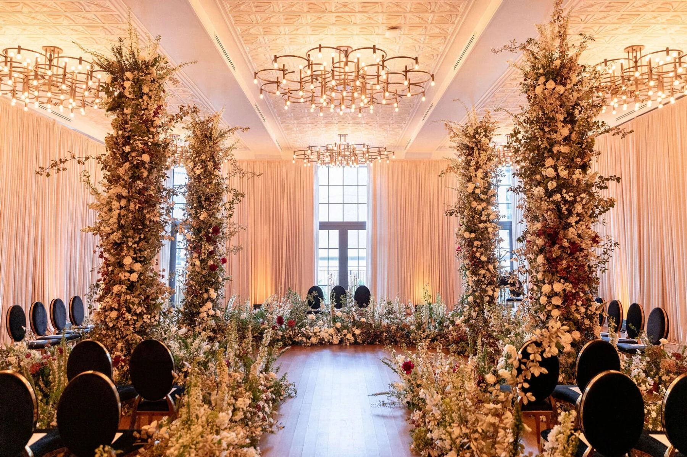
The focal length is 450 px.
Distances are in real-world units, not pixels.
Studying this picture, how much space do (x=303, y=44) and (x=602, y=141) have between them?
7.07 metres

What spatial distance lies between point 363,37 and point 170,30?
2417mm

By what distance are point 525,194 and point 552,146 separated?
57 centimetres

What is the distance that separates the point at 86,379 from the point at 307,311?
21.7ft

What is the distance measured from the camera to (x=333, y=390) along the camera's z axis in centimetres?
583

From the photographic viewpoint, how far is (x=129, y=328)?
441 cm

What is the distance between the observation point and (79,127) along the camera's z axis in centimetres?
923

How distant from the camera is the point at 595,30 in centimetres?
568

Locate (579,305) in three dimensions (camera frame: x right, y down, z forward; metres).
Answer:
(2.21, 0.72, 4.23)

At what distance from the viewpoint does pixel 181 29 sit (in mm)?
5105

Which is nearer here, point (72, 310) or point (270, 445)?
point (270, 445)

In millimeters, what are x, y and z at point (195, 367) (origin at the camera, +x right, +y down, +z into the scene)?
(-1088, 1025, 3334)

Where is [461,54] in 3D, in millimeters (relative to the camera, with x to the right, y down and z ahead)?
(1597, -2353, 6125)

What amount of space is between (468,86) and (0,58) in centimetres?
668

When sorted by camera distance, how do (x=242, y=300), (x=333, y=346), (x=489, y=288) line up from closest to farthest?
(x=489, y=288)
(x=333, y=346)
(x=242, y=300)

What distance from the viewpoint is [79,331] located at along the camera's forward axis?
22.2 feet

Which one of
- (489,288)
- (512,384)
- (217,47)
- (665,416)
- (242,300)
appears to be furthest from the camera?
(242,300)

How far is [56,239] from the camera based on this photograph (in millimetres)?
8445

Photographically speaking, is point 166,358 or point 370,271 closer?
point 166,358

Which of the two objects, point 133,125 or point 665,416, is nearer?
point 665,416

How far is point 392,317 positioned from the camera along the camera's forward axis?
8.80m

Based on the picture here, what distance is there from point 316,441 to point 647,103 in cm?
628

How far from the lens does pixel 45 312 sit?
6.95m
